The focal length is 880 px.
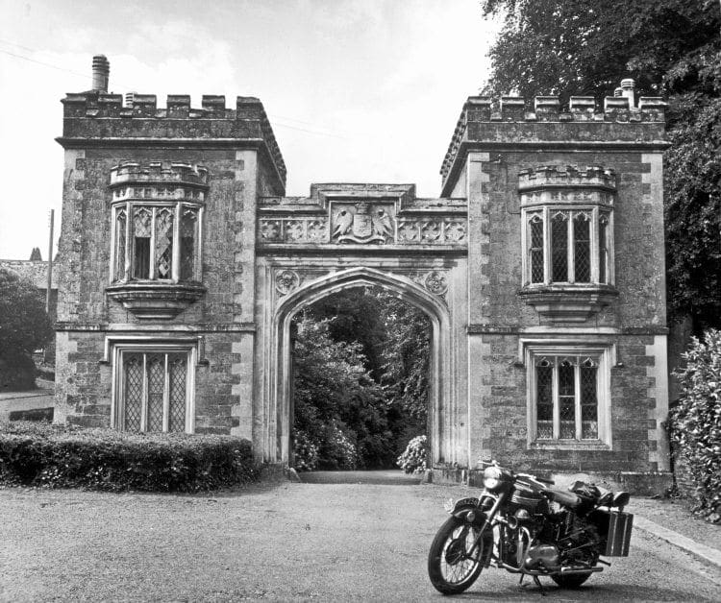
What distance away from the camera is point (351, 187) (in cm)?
1659

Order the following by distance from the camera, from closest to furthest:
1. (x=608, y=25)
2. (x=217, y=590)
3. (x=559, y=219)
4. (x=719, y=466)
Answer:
(x=217, y=590)
(x=719, y=466)
(x=559, y=219)
(x=608, y=25)

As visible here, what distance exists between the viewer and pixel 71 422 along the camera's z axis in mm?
15938

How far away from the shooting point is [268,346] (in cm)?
1634

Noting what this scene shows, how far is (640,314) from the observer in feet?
52.5

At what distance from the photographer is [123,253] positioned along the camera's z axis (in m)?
16.2

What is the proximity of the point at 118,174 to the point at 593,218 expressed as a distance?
343 inches

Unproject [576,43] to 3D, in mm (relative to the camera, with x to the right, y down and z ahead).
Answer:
(5761, -6891, 23469)

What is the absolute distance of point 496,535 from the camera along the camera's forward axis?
8781 millimetres

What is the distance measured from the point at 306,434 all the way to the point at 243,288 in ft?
30.8

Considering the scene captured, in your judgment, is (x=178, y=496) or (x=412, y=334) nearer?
(x=178, y=496)

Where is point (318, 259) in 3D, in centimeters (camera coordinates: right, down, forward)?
(-79, -79, 1656)

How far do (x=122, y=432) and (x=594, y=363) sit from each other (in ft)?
27.3

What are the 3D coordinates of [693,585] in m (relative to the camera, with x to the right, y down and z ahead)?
(3.11, 2.65, 8.20)

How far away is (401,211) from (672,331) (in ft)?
24.3

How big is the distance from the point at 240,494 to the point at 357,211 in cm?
582

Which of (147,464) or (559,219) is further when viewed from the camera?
(559,219)

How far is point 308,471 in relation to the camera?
869 inches

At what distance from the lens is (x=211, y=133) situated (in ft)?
54.2

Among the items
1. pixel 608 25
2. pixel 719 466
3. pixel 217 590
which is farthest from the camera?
pixel 608 25

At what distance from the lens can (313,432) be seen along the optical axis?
25.6 m

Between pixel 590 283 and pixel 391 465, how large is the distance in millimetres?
20581
